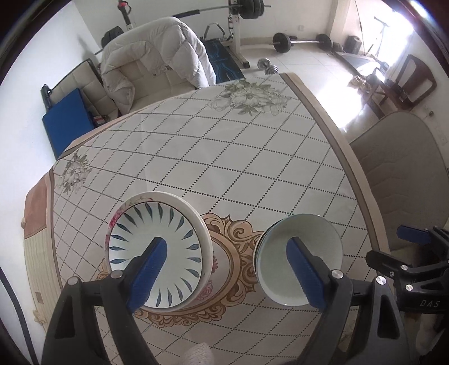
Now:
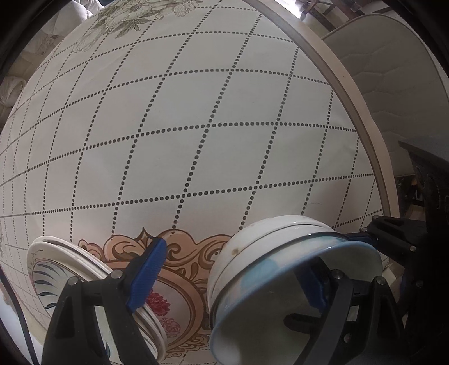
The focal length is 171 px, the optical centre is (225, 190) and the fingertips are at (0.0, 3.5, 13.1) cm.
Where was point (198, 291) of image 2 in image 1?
[240, 262]
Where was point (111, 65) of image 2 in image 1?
[234, 130]
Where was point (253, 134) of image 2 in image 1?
[295, 189]
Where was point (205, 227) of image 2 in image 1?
[260, 225]
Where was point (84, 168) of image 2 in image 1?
[207, 174]
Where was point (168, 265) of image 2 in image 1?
[232, 239]
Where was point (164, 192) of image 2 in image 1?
[247, 201]
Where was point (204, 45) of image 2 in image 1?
[283, 138]
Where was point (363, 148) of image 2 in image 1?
[360, 211]
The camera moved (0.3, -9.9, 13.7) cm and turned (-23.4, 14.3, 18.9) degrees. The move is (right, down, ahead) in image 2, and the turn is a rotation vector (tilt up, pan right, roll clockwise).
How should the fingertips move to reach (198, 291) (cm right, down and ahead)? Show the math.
In image 1: (240, 262)
Lens distortion: too large to triangulate
Depth by eye ≈ 15.2 cm
Right of the camera ≈ -2.8 cm
Down from the camera ≈ 10.3 cm
From the fingertips = (right, down, depth) − fingertips = (-2.8, 10.3, 15.2) − (0.0, 3.5, 13.1) = (-2.8, 6.8, 2.1) cm
Would the fingertips close on that exact spot? no
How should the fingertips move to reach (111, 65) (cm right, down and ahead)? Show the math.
In image 1: (234, 130)
Lens distortion: too large to triangulate
Depth by eye ≈ 11.1 cm
Right of the camera ≈ -11.8 cm
Down from the camera ≈ -12.9 cm
From the fingertips = (right, down, depth) − fingertips = (-11.8, -12.9, 11.1) − (0.0, 3.5, 13.1) = (-11.8, -16.4, -2.0) cm
Would the fingertips close on that exact spot? no
